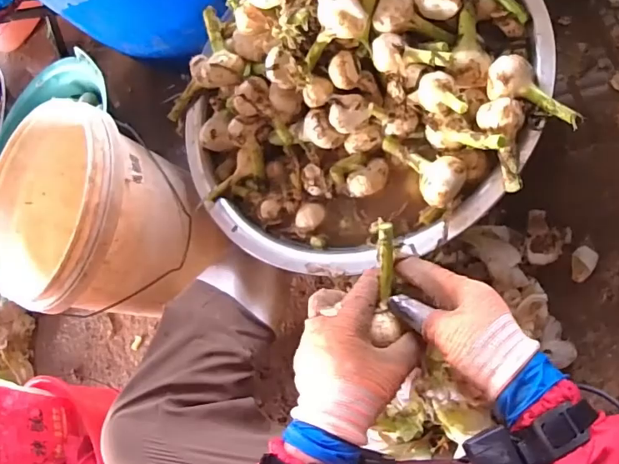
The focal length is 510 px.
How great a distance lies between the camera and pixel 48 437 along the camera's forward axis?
673 millimetres

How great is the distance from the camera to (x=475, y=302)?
1.242 ft

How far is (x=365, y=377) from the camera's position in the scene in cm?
37.9

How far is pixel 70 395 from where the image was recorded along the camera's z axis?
70.8 centimetres

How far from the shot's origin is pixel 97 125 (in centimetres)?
63.8

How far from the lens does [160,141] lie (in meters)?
1.222

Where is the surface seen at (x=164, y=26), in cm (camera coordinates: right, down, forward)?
(-28.0, -36.7, 86.9)

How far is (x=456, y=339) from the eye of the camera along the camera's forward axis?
36.6 cm

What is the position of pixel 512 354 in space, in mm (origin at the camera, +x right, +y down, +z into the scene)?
(145, 94, 349)

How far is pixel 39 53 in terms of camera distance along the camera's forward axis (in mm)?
1588

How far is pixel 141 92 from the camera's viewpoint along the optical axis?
1.196 m

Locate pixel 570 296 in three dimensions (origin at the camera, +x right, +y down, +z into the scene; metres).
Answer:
(0.351, 0.097, 0.632)
